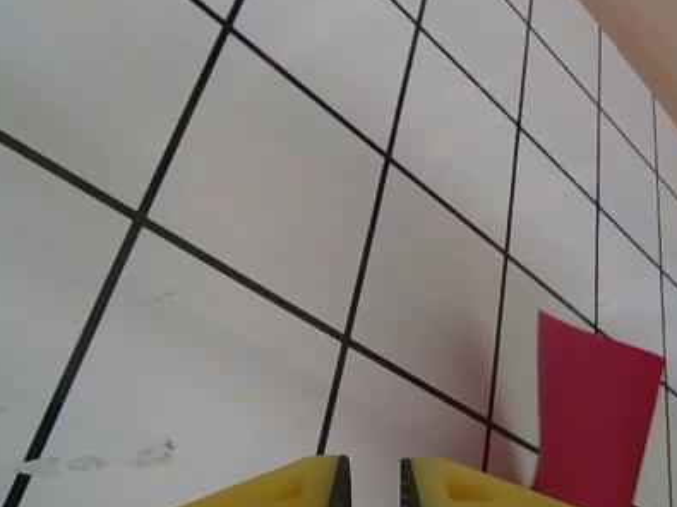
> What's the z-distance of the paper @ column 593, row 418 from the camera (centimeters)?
27.0 centimeters.
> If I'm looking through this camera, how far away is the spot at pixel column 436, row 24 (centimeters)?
Estimated at 39.8 centimeters.
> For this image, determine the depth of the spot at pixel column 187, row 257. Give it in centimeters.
The spot at pixel column 187, row 257 sits about 24.4 centimeters away.
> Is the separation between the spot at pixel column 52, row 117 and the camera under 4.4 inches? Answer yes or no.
No
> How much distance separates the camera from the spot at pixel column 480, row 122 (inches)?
Roughly 15.9 inches from the viewpoint.
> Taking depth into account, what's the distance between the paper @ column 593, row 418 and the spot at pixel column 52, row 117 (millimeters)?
Approximately 231 millimeters.
